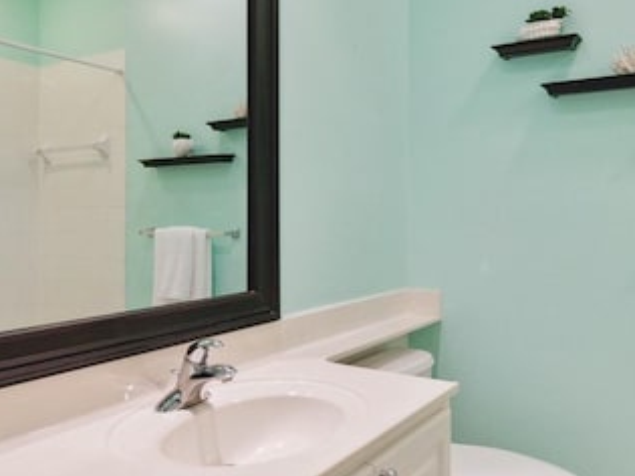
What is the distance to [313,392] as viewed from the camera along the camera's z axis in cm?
135

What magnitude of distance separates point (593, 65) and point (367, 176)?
819mm

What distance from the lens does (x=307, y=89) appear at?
1.83m

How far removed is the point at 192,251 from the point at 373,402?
59cm

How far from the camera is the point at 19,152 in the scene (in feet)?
3.85

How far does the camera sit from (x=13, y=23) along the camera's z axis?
1.16 metres

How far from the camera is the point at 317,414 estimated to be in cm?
131

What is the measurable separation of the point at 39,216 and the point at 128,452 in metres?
0.51

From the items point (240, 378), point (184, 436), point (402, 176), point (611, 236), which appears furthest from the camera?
point (402, 176)

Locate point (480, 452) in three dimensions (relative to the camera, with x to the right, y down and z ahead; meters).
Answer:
(0.52, 0.68, 1.89)

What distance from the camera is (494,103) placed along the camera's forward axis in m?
2.20

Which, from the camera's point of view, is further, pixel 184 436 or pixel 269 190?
pixel 269 190

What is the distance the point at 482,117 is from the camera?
7.30 ft

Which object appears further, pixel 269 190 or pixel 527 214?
pixel 527 214

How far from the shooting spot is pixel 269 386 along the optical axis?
1.38 metres

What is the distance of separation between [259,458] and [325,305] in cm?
66

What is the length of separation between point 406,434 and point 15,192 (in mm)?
899

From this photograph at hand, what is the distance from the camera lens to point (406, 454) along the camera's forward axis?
3.91 feet

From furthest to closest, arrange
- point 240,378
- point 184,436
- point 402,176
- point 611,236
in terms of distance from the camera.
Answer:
point 402,176 → point 611,236 → point 240,378 → point 184,436

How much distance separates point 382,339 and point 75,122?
3.63ft

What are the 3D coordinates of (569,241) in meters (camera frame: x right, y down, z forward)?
(0.86, 0.01, 2.06)

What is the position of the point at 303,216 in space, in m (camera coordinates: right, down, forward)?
(-0.04, -0.06, 1.80)

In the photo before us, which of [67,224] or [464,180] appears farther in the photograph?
[464,180]
